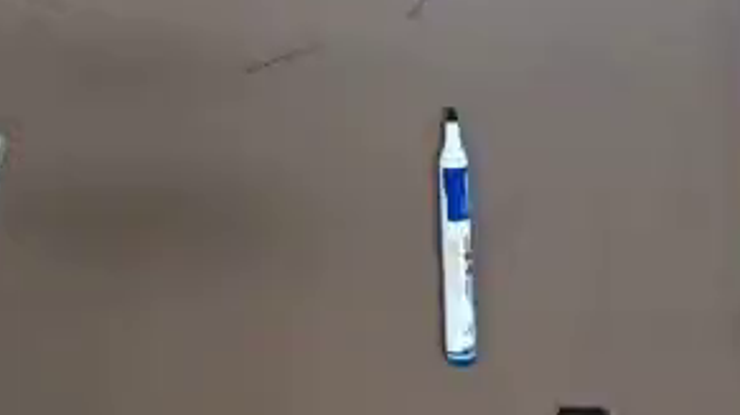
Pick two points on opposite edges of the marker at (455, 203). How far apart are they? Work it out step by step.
Physical size: about 13.7 cm
Endpoints: (452, 108), (461, 365)
Apparent size = sqrt((461 - 452)^2 + (365 - 108)^2) = 257 px
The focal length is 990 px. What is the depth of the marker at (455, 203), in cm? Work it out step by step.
Depth = focal length * physical size / apparent size = 990 * 13.7 / 257 = 52.8 cm
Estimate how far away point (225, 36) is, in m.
0.511
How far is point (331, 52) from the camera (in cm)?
51.2
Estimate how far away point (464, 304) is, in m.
0.517
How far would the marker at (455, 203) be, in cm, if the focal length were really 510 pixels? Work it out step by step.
Depth = focal length * physical size / apparent size = 510 * 13.7 / 257 = 27.2 cm
